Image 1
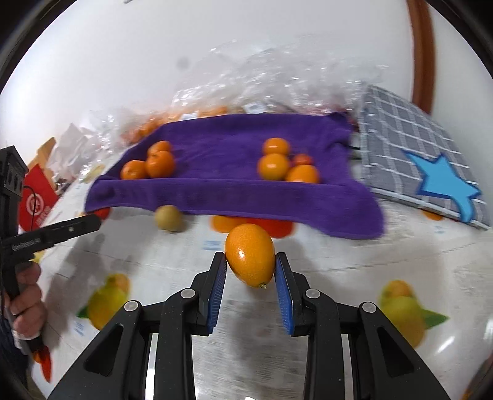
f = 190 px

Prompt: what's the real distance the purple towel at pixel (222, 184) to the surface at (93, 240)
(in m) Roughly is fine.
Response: about 0.19 m

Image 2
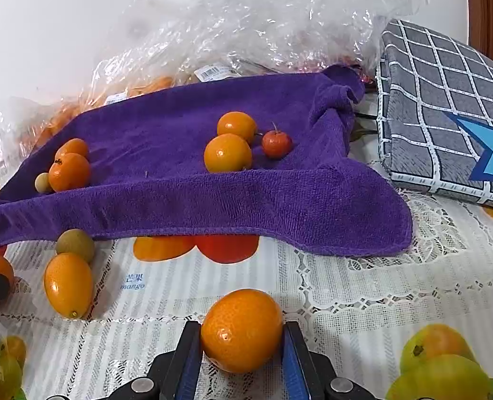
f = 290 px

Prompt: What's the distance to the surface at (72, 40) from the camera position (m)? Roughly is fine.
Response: about 0.43 m

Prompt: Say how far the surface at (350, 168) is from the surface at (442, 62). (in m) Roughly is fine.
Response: about 0.28 m

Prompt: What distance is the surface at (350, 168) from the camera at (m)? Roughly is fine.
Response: about 0.14 m

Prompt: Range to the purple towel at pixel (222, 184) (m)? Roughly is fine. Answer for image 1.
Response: about 0.17 m

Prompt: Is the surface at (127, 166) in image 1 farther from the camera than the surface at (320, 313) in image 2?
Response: yes

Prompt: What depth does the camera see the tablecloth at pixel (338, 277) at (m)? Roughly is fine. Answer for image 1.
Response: about 0.13 m

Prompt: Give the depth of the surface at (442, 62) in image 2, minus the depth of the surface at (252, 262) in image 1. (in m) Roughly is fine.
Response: 0.16 m

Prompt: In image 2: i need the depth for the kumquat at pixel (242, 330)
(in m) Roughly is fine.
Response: about 0.09 m

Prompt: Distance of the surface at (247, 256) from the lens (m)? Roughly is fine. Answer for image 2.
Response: about 0.16 m

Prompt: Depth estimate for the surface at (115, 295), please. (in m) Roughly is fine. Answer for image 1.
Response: about 0.13 m

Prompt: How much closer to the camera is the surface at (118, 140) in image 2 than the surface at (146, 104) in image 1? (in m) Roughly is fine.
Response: 0.14 m

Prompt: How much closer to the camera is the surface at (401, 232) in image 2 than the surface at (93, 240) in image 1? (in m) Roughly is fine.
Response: 0.04 m

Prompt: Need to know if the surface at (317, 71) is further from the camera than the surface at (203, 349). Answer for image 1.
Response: yes

